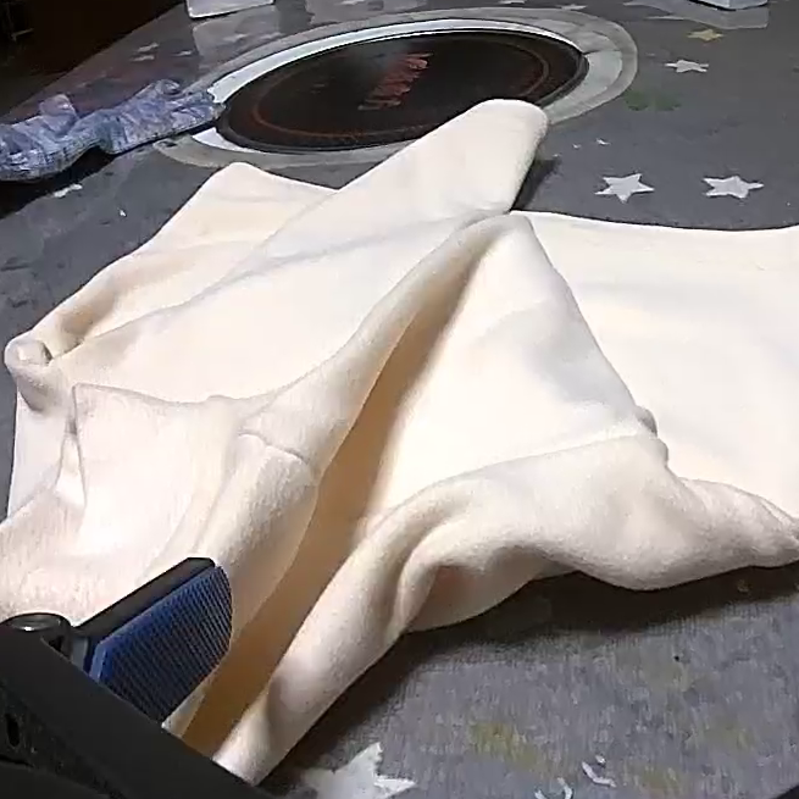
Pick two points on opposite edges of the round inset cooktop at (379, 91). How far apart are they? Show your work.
True size: about 24.3 cm
Edges: (216, 122), (583, 54)
Size in pixels = sqrt((583 - 216)^2 + (122 - 54)^2) = 373 px
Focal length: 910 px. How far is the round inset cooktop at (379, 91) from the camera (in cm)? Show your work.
Depth = focal length * true size / size in pixels = 910 * 24.3 / 373 = 59.3 cm
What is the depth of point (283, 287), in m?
0.291
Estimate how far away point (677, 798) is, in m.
0.166
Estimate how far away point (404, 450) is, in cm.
20.9
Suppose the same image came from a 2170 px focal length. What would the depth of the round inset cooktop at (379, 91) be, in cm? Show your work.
Depth = focal length * true size / size in pixels = 2170 * 24.3 / 373 = 141.4 cm
